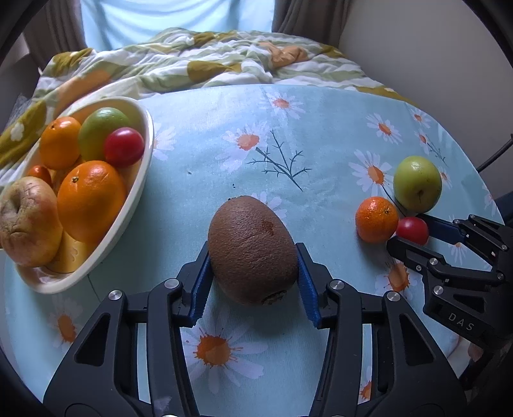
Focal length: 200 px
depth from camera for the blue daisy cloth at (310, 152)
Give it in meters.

0.175 m

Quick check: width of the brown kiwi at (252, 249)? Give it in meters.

0.045 m

